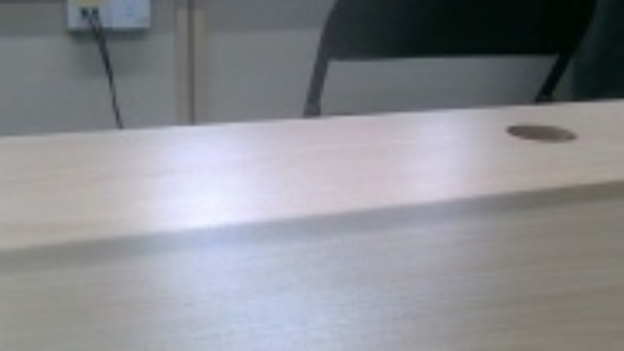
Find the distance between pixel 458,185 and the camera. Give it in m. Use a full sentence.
In this image, the depth of pixel 458,185 is roughly 0.450 m.
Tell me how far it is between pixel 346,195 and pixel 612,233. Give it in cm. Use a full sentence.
Between pixel 346,195 and pixel 612,233, the distance is 13.7 cm.
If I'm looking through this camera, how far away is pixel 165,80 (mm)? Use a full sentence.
From the lens, pixel 165,80 is about 1571 mm away.
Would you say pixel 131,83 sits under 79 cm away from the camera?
no
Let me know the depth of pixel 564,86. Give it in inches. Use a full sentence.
Measured from the camera, pixel 564,86 is 64.2 in away.
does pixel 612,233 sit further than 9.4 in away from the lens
yes
